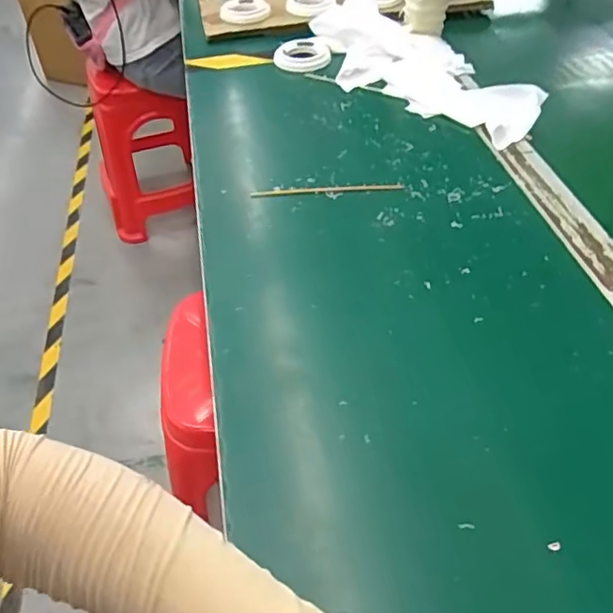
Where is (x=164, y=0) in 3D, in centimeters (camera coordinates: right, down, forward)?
(-32.9, -70.9, 133.0)

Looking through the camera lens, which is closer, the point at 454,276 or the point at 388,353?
the point at 388,353

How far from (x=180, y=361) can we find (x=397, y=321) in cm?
45.2

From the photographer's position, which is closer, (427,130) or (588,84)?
(427,130)

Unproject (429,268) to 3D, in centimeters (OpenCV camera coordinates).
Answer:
(10.1, -3.2, 47.7)

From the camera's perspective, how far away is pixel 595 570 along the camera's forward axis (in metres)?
0.305

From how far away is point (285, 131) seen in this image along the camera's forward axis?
25.65 inches

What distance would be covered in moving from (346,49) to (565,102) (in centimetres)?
45.5

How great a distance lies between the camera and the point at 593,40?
3.038ft

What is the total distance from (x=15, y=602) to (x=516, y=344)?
105.0cm

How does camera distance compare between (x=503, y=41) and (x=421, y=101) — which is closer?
(x=421, y=101)

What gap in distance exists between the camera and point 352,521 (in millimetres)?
324

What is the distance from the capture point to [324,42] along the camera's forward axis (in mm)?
801

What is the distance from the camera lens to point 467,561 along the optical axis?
1.015ft

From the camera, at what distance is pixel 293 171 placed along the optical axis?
0.587 metres

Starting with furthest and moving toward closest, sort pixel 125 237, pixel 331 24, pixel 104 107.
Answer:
pixel 125 237
pixel 104 107
pixel 331 24

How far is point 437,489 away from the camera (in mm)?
335

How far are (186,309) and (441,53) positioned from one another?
51.7 centimetres

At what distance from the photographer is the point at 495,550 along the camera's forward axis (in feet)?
1.024

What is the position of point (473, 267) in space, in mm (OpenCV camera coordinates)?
(137, -32, 476)

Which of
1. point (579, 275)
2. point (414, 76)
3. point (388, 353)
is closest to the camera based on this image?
point (388, 353)

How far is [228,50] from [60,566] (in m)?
0.748
